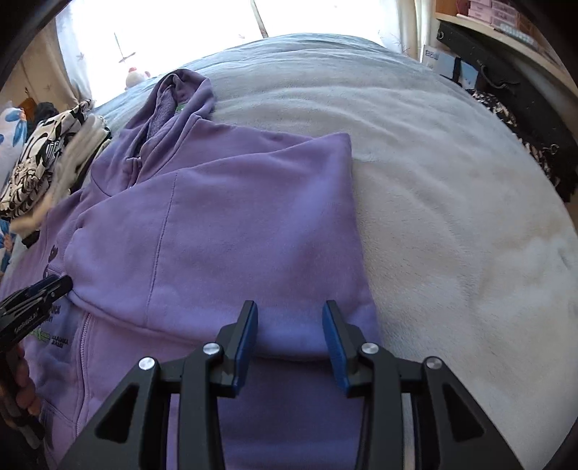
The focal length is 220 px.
How far away from the viewer does the pale grey blanket near [452, 217] sit? -> Looks like 15.5 cm.
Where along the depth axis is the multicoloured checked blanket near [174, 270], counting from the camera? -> This image doesn't seem to have a multicoloured checked blanket in it.
Checking: how far is the hoodie near [224, 231] from the point at [381, 336]? -> That's roughly 13.1 cm.
